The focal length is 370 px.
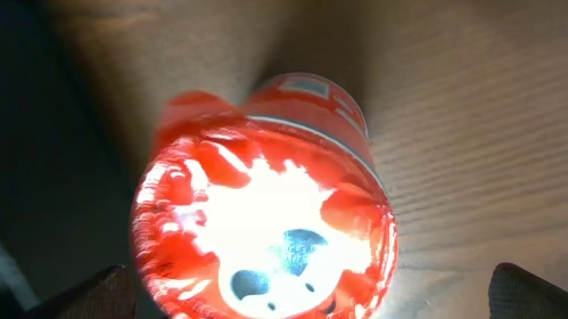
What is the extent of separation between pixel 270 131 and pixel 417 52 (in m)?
0.114

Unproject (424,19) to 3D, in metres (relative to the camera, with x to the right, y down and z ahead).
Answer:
(0.064, -0.064, 0.164)

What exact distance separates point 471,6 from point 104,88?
18.4 centimetres

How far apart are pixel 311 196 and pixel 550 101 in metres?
0.147

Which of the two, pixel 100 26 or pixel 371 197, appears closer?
pixel 371 197

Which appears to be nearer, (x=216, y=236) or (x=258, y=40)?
(x=216, y=236)

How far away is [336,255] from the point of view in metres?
0.093

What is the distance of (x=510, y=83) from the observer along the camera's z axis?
0.167 meters

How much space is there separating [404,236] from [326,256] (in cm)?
12.2

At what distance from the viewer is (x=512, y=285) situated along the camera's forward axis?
0.082 m

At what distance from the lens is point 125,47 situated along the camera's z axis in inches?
7.38

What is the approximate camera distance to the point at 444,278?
0.671 ft

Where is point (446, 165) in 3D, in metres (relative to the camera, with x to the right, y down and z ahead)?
(0.083, 0.003, 0.184)

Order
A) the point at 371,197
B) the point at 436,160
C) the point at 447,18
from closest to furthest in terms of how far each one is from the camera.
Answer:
the point at 371,197, the point at 447,18, the point at 436,160

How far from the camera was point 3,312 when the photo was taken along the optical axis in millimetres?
249

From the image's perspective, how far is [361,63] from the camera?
17.4cm

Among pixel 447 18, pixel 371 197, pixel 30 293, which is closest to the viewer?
pixel 371 197

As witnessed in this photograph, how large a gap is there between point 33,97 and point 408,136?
0.566 ft

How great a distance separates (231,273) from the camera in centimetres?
9.9

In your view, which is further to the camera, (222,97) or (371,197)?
(222,97)

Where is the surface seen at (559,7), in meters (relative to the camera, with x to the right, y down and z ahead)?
(0.122, -0.067, 0.154)

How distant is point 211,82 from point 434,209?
0.133 metres

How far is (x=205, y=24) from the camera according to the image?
179mm
